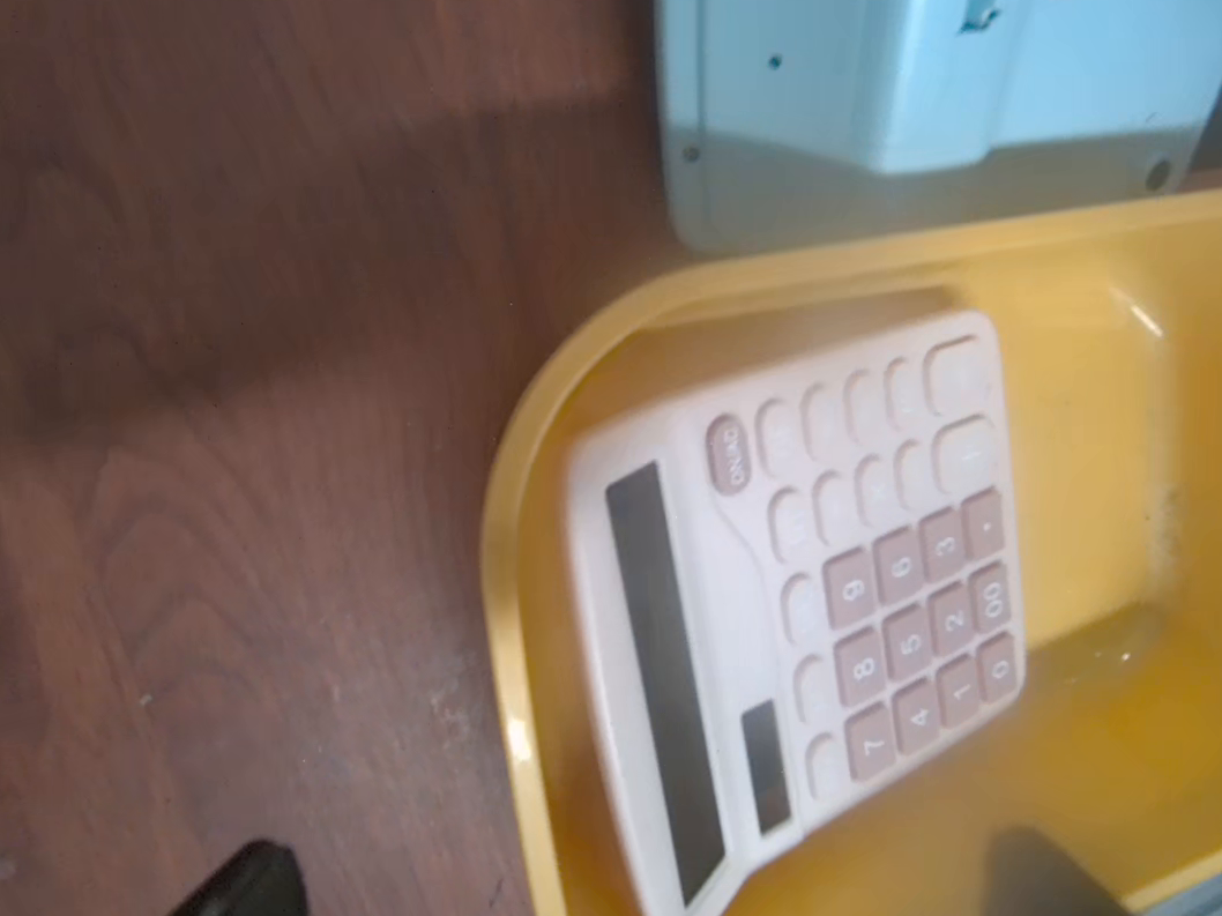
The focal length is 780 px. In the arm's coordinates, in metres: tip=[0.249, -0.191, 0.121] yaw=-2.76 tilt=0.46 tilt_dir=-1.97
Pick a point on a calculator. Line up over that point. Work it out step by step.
Calculator: pixel (792, 521)
Spot straight below the gripper: (504, 563)
Error right in the picture ≈ 0.062 m
Error up in the picture ≈ 0.015 m
Picture right, in the arm's axes = (cos(yaw), sin(yaw)) = (cos(-2.76), sin(-2.76)) = (-0.928, -0.372)
Picture up, in the arm's axes = (-sin(yaw), cos(yaw)) = (0.372, -0.928)
Move = error right × picture right + error up × picture up = 0.062 × (-0.928, -0.372) + 0.015 × (0.372, -0.928) = (-0.052, -0.037) m
Goal = tip + move = (0.249, -0.191) + (-0.052, -0.037) = (0.197, -0.228) m
Length of the move = √((-0.052)² + (-0.037)²) = 0.064 m
Lined up before the move (within 0.02 m)? 0.064 ≥ 0.02, so no
